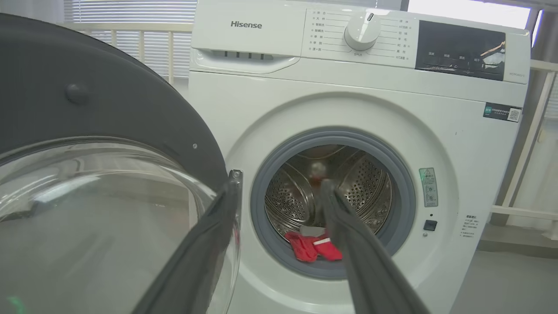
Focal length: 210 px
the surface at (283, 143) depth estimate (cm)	41.6
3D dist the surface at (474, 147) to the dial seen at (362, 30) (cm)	28.5
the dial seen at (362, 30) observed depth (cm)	34.4
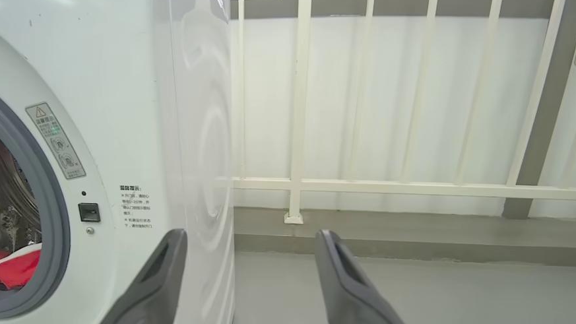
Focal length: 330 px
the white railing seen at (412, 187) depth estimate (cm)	121.9
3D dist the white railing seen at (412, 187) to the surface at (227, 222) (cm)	79.5
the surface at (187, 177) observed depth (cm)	36.9
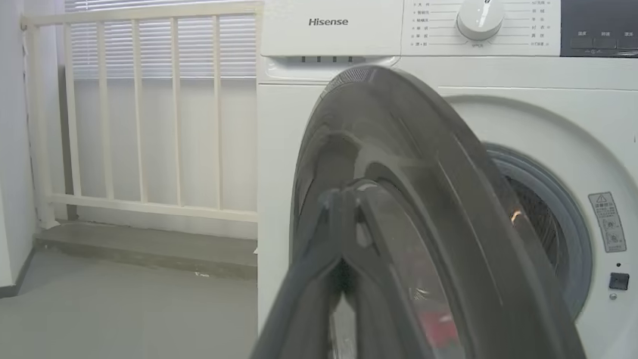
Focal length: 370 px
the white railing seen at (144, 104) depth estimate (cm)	156.5
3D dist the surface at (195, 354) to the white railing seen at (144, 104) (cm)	100.6
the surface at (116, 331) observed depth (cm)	123.1
